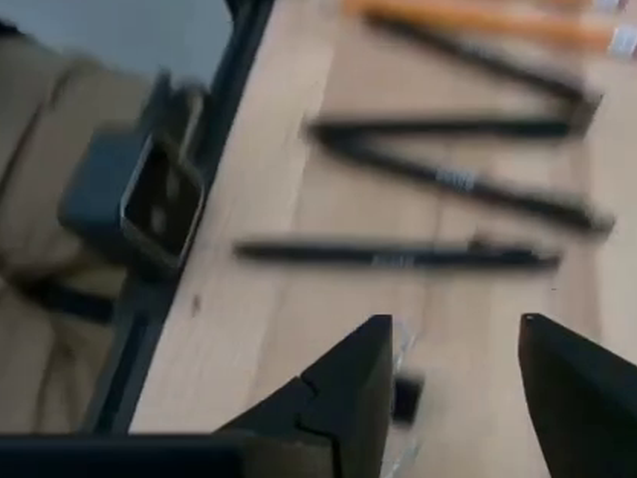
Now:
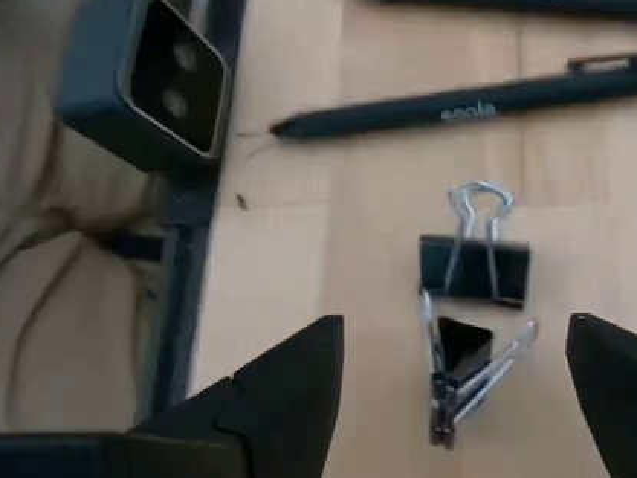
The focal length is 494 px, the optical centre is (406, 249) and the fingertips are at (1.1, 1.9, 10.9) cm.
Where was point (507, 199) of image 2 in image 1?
[411, 336]
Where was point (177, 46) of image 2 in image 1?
[168, 175]
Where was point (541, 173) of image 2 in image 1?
[439, 318]
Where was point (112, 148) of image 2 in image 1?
[96, 248]
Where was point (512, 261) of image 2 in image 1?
[407, 388]
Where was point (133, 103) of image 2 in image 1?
[128, 218]
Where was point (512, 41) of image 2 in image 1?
[434, 210]
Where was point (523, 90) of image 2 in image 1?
[435, 251]
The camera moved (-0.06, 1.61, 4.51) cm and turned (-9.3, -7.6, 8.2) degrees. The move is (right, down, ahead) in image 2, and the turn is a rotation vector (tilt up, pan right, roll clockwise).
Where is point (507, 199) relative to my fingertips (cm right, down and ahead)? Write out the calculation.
Same point in image 1: (411, 336)
Lens distortion: small
Corrected for the turn = (411, 336) rotated by (9.3, 7.6, -8.2) degrees = (483, 249)
Disparity in y = 249 − 199 = 50 px
Pixels from centre = 249 − 249 = 0 px
Depth = (focal length × move down − pixels from centre × move ahead) / disparity = (494 × 1.61 − 0 × 4.51) / 50 = (795.34 − 0) / 50 = 795.34 / 50 = 15.9 cm
Right of the camera = (x − centre x) × depth / focal length = (507 − 406) × 15.9 / 494 = 3.3 cm
Down from the camera = (y − centre y) × depth / focal length = (199 − 249) × 15.9 / 494 = -1.6 cm
Offset = (right, down, depth) − fingertips = (3.3, -1.6, 15.9) − (1.1, 1.9, 10.9) = (2.2, -3.5, 5.0) cm
Between the fingers? no
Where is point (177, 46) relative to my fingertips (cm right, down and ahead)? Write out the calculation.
Same point in image 1: (168, 175)
Lens distortion: small
Corrected for the turn = (168, 175) rotated by (9.3, 7.6, -8.2) degrees = (225, 127)
Disparity in y = 127 − 46 = 81 px
Pixels from centre = 127 − 249 = -122 px
Depth = (focal length × move down − pixels from centre × move ahead) / disparity = (494 × 1.61 − (-122) × 4.51) / 81 = (795.34 − (-550.22)) / 81 = 1345.56 / 81 = 16.6 cm
Right of the camera = (x − centre x) × depth / focal length = (177 − 406) × 16.6 / 494 = -7.7 cm
Down from the camera = (y − centre y) × depth / focal length = (46 − 249) × 16.6 / 494 = -6.8 cm
Offset = (right, down, depth) − fingertips = (-7.7, -6.8, 16.6) − (1.1, 1.9, 10.9) = (-8.8, -8.7, 5.7) cm
Between the fingers? no
